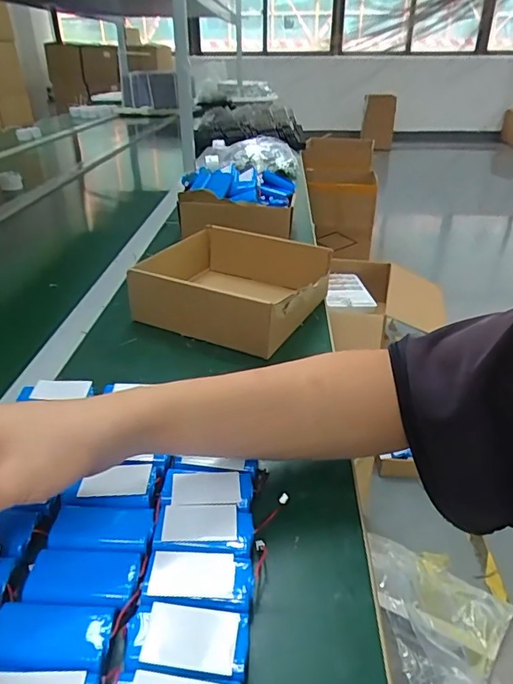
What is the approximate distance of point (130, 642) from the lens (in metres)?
0.278

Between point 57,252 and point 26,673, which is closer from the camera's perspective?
point 26,673

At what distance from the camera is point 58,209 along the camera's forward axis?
119.8cm

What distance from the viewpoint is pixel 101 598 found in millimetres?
300

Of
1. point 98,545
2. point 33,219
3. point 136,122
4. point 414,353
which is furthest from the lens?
point 136,122

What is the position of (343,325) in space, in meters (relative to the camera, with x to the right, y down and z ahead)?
(0.275, -0.053, 1.570)

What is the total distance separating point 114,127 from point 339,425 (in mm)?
2462

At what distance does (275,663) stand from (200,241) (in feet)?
1.761

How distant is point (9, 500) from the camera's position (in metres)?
0.279

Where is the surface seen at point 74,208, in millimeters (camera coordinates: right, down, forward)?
(-479, -352, 1300)

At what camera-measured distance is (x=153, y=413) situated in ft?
1.056

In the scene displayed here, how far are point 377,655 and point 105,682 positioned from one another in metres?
0.155

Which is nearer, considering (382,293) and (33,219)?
(33,219)

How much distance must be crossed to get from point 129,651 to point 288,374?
197 millimetres

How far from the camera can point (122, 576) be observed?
12.24 inches

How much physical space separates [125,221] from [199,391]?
100.1 centimetres

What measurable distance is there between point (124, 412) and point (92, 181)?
70.66 inches

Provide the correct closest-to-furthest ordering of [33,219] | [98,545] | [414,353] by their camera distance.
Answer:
[98,545] → [414,353] → [33,219]

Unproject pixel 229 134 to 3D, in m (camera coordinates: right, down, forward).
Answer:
(-0.095, -0.736, 1.756)

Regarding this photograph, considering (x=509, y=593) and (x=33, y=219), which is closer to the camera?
(x=509, y=593)

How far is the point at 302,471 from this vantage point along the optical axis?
41.0cm

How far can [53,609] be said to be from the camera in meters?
0.293

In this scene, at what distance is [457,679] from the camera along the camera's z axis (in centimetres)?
72.7
